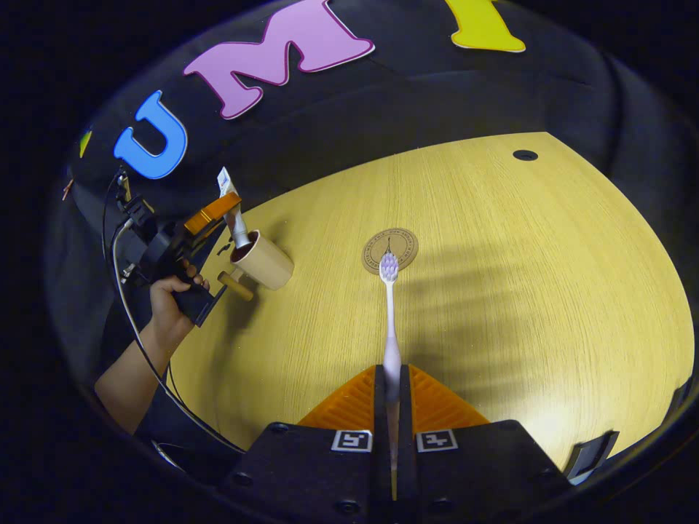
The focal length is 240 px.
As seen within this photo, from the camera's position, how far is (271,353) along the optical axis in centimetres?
34.7

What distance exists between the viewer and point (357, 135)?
47.8 centimetres

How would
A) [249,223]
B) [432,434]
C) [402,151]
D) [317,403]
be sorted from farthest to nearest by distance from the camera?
[249,223] > [402,151] > [317,403] > [432,434]

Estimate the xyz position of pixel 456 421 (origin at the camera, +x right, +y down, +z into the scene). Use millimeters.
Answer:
(40, 73, 66)

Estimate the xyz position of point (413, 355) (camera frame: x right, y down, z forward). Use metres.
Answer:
(0.071, 0.123, 0.244)

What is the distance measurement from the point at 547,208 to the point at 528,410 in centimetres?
32.7

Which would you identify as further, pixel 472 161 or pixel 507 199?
pixel 472 161

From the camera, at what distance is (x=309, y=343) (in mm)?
325

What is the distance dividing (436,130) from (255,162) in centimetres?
47.0

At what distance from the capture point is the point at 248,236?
40.1 centimetres

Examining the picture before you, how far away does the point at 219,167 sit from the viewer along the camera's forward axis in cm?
54.4

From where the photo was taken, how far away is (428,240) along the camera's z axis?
0.34 meters

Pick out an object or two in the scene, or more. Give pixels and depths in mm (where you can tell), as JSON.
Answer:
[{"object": "short handle", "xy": [236, 285], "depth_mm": 409}, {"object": "wooden cup", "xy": [269, 263], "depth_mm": 402}, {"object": "light wooden tabletop", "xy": [534, 291], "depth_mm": 210}, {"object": "round brown coaster", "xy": [390, 247]}, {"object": "cable", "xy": [134, 327]}, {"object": "white toothbrush", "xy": [389, 313]}]

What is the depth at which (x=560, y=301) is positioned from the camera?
7.29 inches

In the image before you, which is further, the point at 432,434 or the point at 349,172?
the point at 349,172

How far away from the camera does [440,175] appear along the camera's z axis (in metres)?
0.43

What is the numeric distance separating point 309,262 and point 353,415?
1.236 ft

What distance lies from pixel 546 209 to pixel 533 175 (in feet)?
0.36
